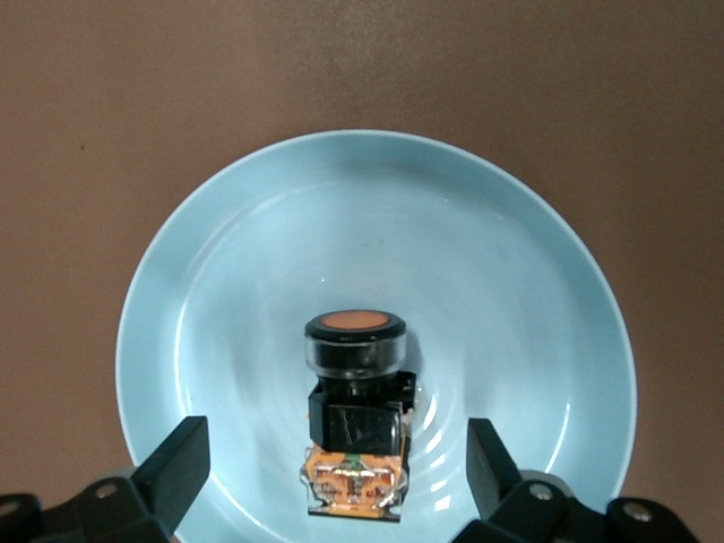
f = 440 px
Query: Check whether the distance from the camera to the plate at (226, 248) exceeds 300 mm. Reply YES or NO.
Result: NO
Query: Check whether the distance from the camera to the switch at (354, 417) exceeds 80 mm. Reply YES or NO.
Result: YES
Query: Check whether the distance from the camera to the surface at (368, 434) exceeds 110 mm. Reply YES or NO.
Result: YES
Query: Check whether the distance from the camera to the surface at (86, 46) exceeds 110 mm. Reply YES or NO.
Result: YES
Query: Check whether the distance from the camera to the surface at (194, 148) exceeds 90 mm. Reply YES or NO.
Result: YES
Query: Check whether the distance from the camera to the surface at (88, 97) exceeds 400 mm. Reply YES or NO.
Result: NO
